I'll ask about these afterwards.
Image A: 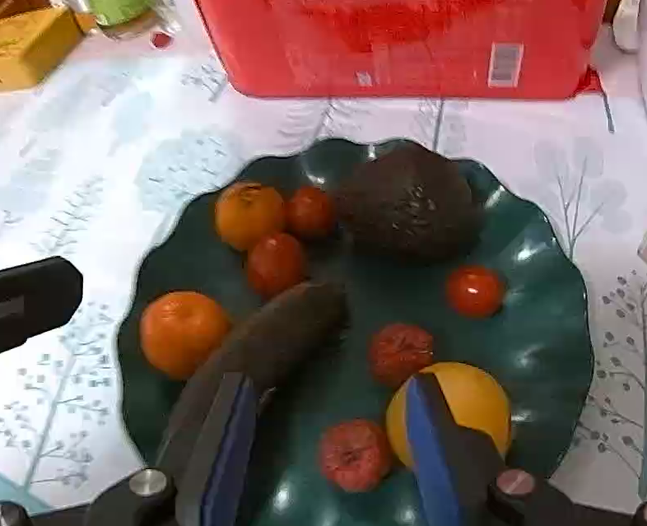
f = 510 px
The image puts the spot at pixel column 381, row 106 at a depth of 0.356 metres.
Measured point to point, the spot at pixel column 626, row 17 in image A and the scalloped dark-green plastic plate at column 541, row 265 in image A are 0.315 metres apart.
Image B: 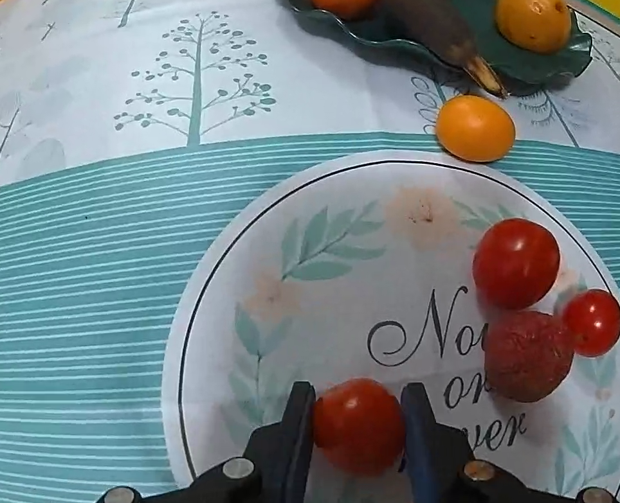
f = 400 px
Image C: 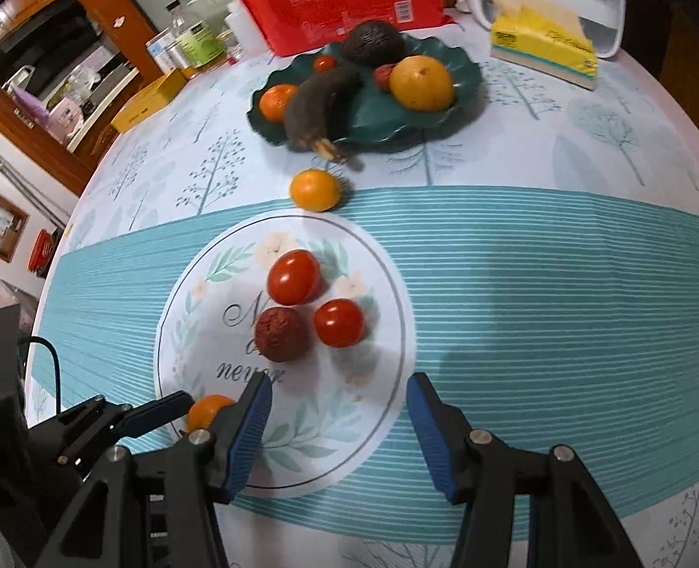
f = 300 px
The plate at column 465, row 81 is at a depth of 0.219 metres.
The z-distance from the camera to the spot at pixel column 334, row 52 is 0.298 metres.
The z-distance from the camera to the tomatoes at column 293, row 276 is 0.169 metres.
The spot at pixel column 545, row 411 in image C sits 0.127 metres from the camera.
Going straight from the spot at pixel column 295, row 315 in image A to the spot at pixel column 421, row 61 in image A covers 0.200 metres.
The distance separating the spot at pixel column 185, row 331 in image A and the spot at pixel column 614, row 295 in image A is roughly 0.231 metres.
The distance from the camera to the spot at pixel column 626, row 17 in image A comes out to 0.370 metres.
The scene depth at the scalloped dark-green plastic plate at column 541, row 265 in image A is 0.246 metres.
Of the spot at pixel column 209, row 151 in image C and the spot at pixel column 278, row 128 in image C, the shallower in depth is the spot at pixel column 278, row 128 in image C.
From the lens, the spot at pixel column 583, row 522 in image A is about 0.070 metres away.
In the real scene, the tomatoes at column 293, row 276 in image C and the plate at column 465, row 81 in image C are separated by 0.240 metres, point to point.
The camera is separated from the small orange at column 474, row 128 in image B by 0.153 metres.
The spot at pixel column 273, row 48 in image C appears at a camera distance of 0.361 metres.
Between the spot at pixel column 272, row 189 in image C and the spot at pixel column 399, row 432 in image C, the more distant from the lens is the spot at pixel column 272, row 189 in image C.
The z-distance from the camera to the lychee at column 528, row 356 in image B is 0.110 metres.
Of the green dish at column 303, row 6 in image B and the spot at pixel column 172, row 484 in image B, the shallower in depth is the spot at pixel column 172, row 484 in image B.
